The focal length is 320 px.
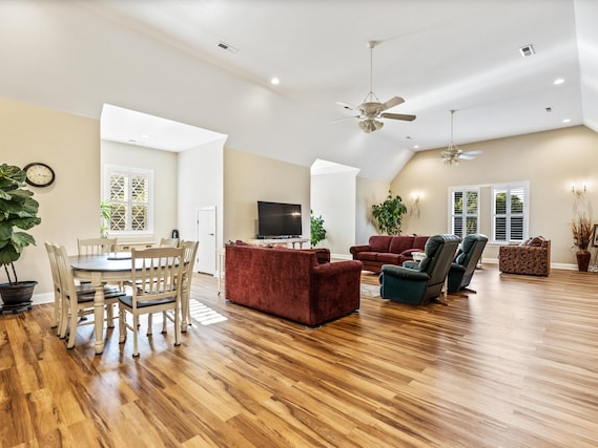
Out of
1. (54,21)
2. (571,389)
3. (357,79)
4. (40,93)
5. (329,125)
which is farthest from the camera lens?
(329,125)

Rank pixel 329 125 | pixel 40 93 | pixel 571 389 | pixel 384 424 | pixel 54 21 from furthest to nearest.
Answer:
pixel 329 125 → pixel 40 93 → pixel 54 21 → pixel 571 389 → pixel 384 424

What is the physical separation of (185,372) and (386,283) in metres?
3.25

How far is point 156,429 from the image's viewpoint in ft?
6.30

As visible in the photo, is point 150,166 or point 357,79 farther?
point 150,166

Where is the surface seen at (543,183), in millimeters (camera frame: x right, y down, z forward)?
(6896, -1150, 8701)

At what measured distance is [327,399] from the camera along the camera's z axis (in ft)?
7.29

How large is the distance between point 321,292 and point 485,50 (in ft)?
14.1

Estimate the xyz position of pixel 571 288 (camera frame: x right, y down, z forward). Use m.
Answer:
(5.23, 1.23, 5.92)

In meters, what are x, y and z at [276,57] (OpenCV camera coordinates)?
(-0.33, -2.55, 4.85)

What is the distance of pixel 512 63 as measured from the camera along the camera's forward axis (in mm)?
5019

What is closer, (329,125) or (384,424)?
(384,424)

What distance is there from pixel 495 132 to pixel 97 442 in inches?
413

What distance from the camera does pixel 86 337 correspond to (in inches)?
137

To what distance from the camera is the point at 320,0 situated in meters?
3.53

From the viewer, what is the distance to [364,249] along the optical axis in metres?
8.12

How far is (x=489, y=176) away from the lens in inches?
378

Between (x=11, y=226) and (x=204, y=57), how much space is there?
345 centimetres

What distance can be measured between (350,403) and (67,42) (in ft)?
16.9

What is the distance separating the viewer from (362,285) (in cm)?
607

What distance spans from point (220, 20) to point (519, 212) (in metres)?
9.32

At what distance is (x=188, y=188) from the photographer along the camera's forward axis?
26.8ft

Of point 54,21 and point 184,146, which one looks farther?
point 184,146
